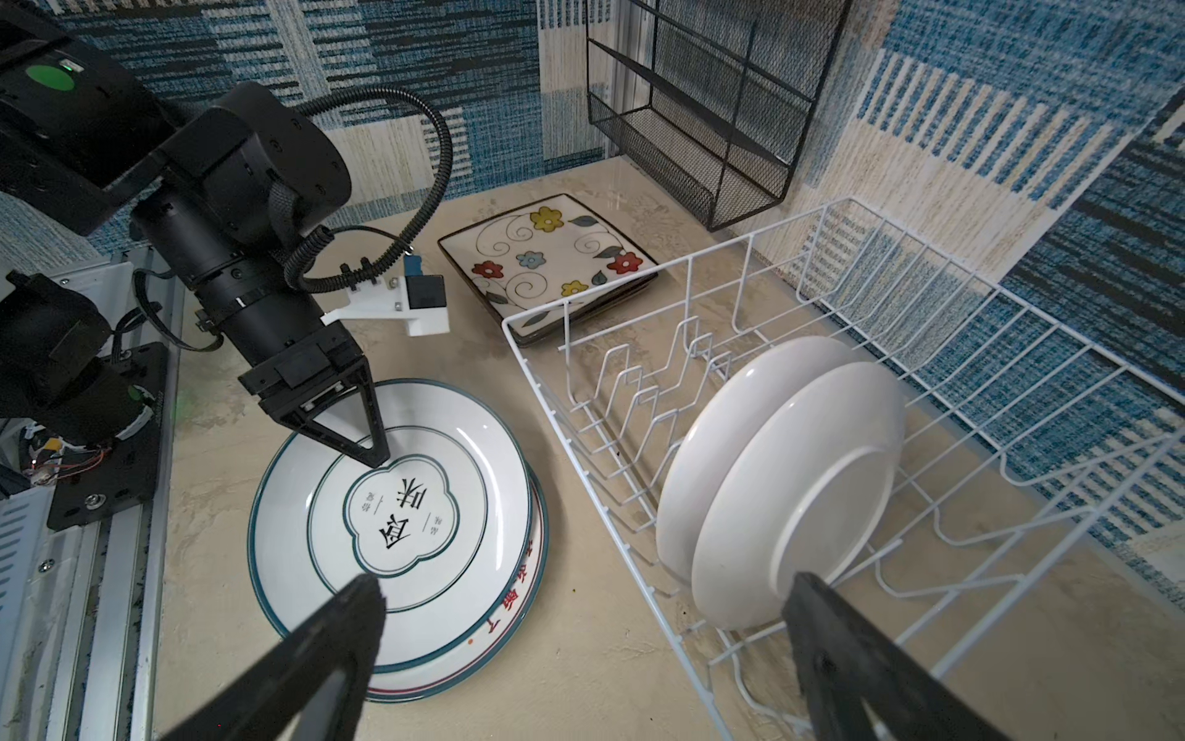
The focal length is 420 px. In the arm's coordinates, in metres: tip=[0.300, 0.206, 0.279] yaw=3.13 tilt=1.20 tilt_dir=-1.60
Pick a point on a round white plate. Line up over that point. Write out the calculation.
Round white plate: at (796, 510)
Spot straight below the gripper: (566, 714)
Gap right in the picture ≈ 0.127 m
Gap up in the picture ≈ 0.073 m
Picture right, in the arm's axes = (cos(yaw), sin(yaw)) = (cos(3.13), sin(3.13)) = (-1.000, 0.012)
Picture up, in the arm's axes = (-sin(yaw), cos(yaw)) = (-0.012, -1.000)
Move = gap right × picture right + gap up × picture up = 0.127 × (-1.000, 0.012) + 0.073 × (-0.012, -1.000) = (-0.128, -0.071) m
Target = tip + move = (0.300, 0.206) + (-0.128, -0.071) = (0.172, 0.135) m
Distance to move = √((-0.128)² + (-0.071)²) = 0.146 m
Lined up to begin with (within 0.02 m)? 0.146 ≥ 0.02, so no
